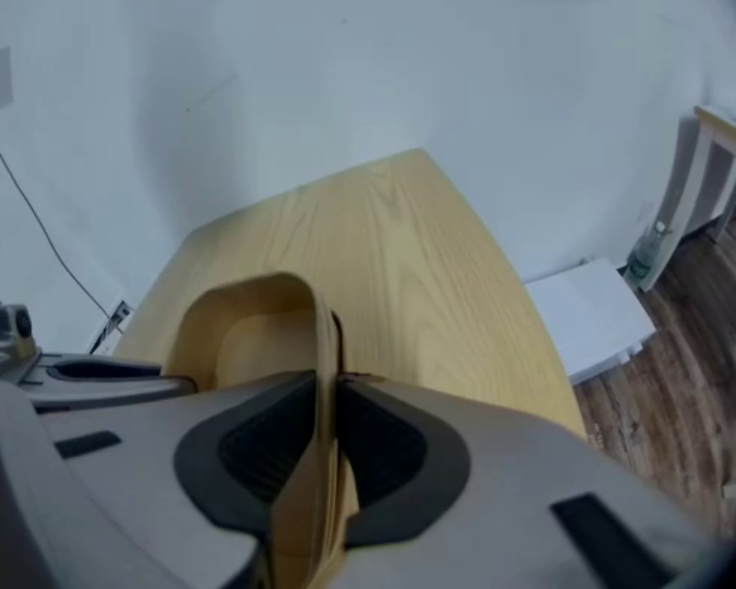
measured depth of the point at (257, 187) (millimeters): 402
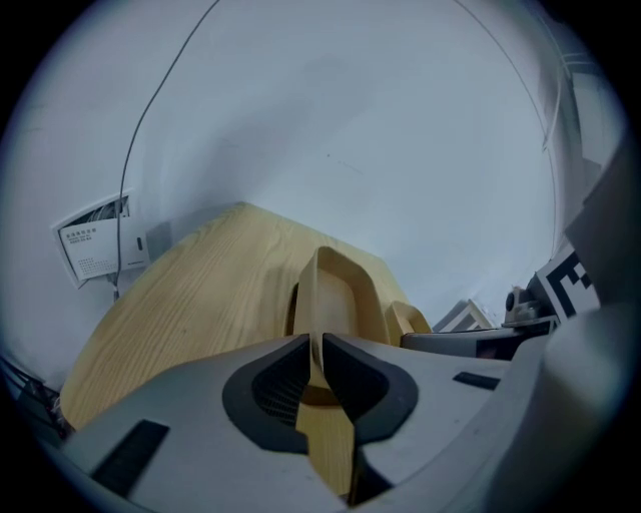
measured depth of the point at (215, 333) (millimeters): 149
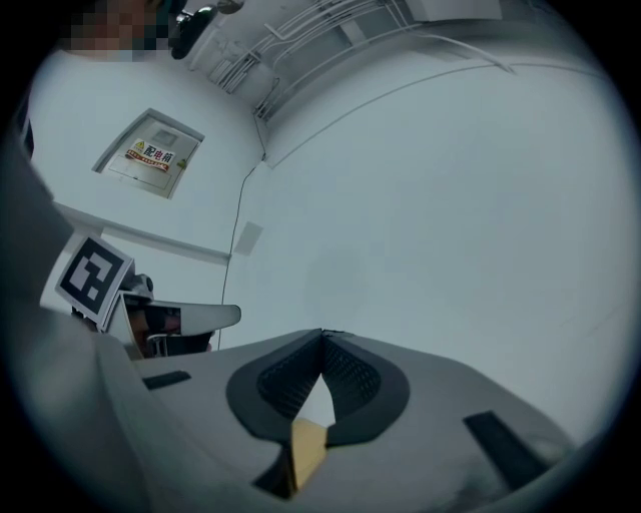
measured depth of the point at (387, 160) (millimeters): 457
